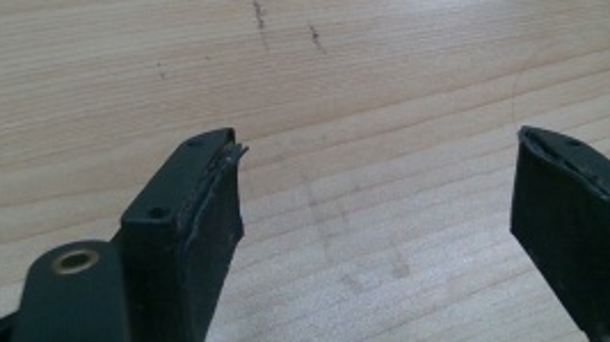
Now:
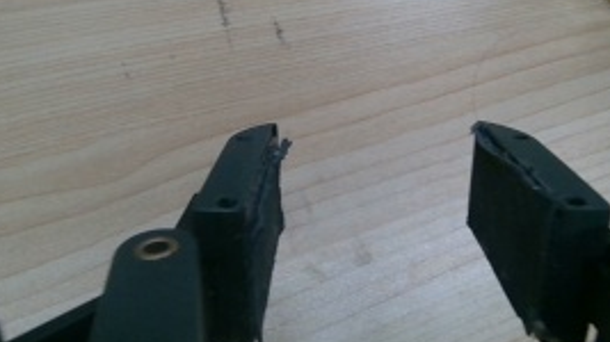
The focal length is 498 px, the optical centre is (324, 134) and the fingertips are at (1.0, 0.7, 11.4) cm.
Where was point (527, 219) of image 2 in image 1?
[592, 230]
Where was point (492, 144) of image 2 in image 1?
[543, 151]
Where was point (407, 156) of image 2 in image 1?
[446, 166]
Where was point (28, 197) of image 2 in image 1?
[62, 196]
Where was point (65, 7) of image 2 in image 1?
[101, 6]
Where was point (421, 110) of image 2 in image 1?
[460, 120]
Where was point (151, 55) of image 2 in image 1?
[187, 56]
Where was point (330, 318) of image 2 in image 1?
[366, 331]
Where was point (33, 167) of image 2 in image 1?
[67, 166]
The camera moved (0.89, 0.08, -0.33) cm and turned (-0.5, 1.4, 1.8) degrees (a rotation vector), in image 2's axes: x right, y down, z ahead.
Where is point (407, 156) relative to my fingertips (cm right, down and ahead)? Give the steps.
In image 1: (446, 166)
Lens distortion: small
Corrected for the turn = (446, 166) rotated by (0.5, -1.4, -1.8) degrees = (434, 158)
Disparity in x = 434 − 407 = 27 px
Pixels from centre = 434 − 324 = 110 px
Depth = (focal length × move right − pixels from centre × move ahead) / disparity = (498 × 0.89 − 110 × (-0.33)) / 27 = (443.22 − (-36.3)) / 27 = 479.52 / 27 = 17.8 cm
Right of the camera = (x − centre x) × depth / focal length = (407 − 324) × 17.8 / 498 = 3.0 cm
Down from the camera = (y − centre y) × depth / focal length = (156 − 134) × 17.8 / 498 = 0.8 cm
From the fingertips = (right, down, depth) − fingertips = (3.0, 0.8, 17.8) − (1.0, 0.7, 11.4) = (2.0, 0.1, 6.4) cm
Between the fingers? no
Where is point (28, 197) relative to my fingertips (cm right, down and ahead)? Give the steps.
In image 1: (62, 196)
Lens distortion: small
Corrected for the turn = (62, 196) rotated by (0.5, -1.4, -1.8) degrees = (49, 201)
Disparity in x = 49 − 28 = 21 px
Pixels from centre = 49 − 324 = -275 px
Depth = (focal length × move right − pixels from centre × move ahead) / disparity = (498 × 0.89 − (-275) × (-0.33)) / 21 = (443.22 − 90.75) / 21 = 352.47 / 21 = 16.8 cm
Right of the camera = (x − centre x) × depth / focal length = (28 − 324) × 16.8 / 498 = -10.0 cm
Down from the camera = (y − centre y) × depth / focal length = (197 − 134) × 16.8 / 498 = 2.1 cm
From the fingertips = (right, down, depth) − fingertips = (-10.0, 2.1, 16.8) − (1.0, 0.7, 11.4) = (-11.0, 1.4, 5.4) cm
Between the fingers? no
